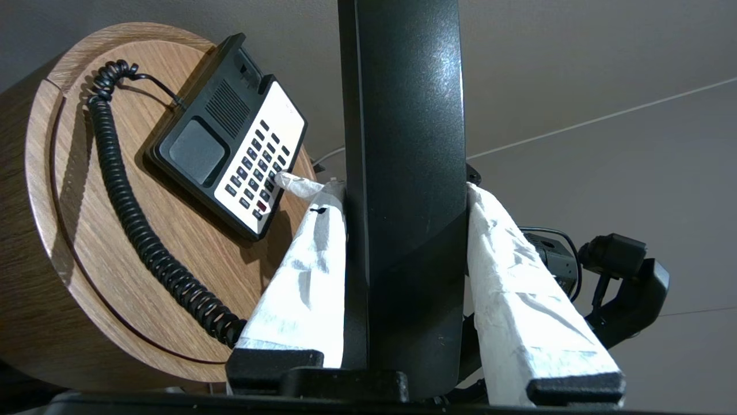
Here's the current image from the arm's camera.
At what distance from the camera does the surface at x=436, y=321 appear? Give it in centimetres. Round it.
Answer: About 14 cm from the camera.
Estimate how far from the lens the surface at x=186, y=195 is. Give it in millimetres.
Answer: Somewhere near 403 mm.
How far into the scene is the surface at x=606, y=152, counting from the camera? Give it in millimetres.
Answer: It's 992 mm away.
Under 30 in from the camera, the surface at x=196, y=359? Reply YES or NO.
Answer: YES
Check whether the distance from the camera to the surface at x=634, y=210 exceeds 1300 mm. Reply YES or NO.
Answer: NO
